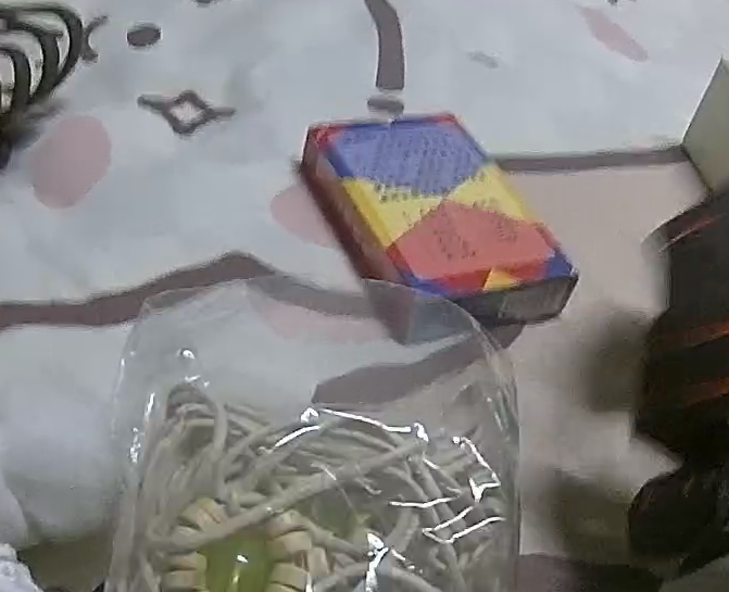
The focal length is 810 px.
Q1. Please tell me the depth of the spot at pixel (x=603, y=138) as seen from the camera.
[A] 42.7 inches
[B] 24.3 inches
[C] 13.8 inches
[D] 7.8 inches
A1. C

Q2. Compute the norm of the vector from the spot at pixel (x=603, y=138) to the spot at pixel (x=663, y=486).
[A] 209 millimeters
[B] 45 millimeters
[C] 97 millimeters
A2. A

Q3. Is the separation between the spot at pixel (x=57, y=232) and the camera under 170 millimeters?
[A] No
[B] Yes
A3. A

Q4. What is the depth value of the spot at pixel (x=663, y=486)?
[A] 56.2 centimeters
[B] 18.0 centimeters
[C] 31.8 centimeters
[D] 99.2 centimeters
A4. B

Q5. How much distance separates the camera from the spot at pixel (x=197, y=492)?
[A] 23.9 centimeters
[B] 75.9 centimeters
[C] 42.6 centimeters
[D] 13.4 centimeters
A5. D

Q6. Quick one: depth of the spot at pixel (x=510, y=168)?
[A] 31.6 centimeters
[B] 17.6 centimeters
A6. A

